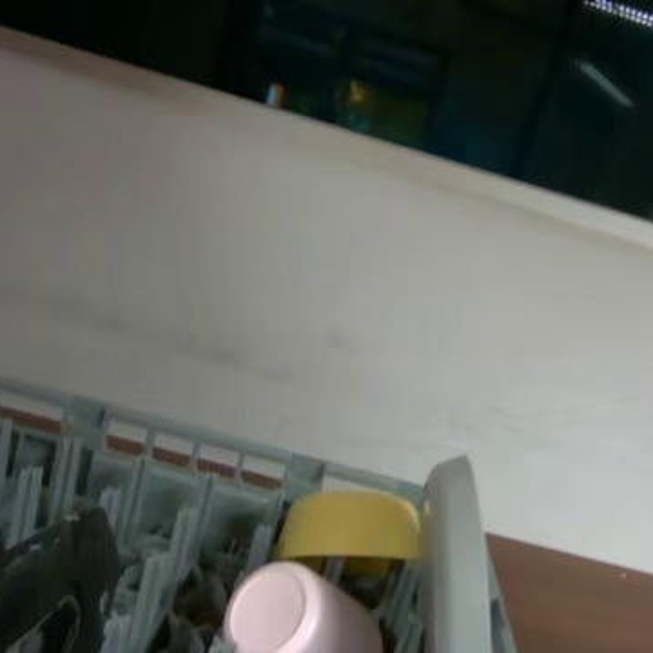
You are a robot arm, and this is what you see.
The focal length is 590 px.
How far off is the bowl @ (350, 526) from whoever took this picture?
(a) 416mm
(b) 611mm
a

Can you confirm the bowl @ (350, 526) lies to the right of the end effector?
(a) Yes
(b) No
b

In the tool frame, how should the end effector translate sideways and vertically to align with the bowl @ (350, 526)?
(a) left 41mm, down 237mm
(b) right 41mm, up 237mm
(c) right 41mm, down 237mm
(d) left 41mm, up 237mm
a

